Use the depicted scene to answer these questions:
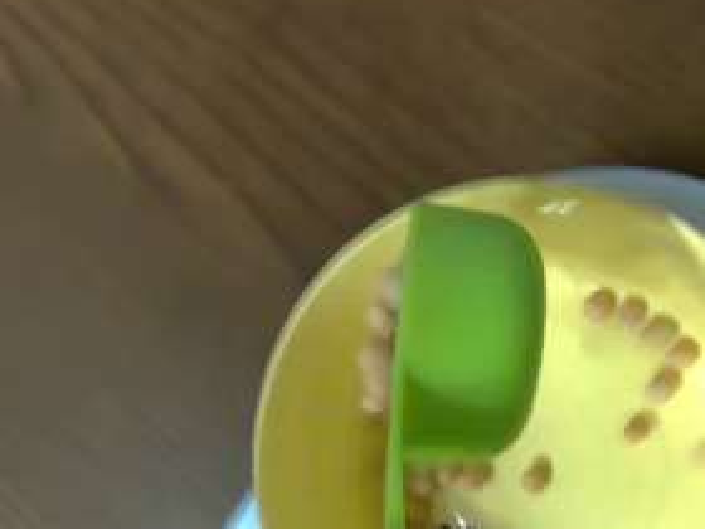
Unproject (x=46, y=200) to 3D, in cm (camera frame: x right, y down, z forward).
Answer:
(-12.3, -2.5, 33.7)

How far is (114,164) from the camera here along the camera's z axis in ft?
1.068

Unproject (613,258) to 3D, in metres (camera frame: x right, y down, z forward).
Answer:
(0.061, -0.001, 0.190)

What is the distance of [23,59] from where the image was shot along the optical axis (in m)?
0.354

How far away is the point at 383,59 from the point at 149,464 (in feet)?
0.549

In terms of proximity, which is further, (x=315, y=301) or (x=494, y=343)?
(x=315, y=301)

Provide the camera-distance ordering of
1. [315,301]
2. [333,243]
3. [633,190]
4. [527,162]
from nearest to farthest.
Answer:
[315,301] → [633,190] → [527,162] → [333,243]

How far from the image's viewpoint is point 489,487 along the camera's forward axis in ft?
0.672

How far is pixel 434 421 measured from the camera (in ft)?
0.385

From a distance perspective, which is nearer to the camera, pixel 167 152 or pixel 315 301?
pixel 315 301

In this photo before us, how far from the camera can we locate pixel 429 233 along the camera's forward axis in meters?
0.129

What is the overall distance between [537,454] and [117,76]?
0.226m

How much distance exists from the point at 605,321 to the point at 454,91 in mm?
106

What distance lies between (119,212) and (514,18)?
16.3 cm

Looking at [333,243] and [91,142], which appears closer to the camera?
[333,243]

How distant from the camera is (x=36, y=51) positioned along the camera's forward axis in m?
0.351

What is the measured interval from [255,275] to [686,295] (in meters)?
0.157

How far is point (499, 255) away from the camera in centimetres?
12.7

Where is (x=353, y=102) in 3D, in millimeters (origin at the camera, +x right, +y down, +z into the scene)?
(1, -55, 288)

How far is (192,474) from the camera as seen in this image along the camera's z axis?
0.289 meters

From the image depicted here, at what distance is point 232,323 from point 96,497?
8.6cm

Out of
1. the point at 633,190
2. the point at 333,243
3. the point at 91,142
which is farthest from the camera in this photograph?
the point at 91,142

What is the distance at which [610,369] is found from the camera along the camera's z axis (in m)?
0.197
